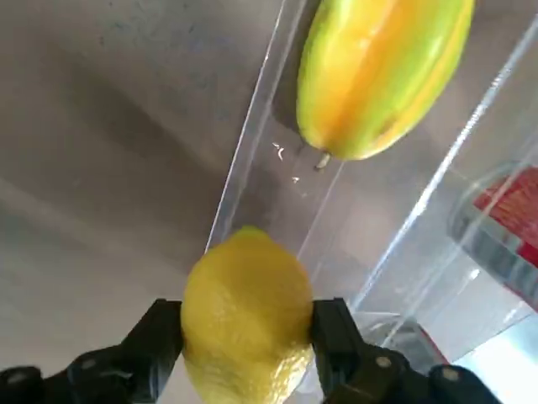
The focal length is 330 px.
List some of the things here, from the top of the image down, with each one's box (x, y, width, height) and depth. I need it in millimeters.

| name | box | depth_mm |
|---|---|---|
| clear plastic container | [208, 0, 330, 361] | 266 |
| red metal can | [449, 164, 89, 147] | 139 |

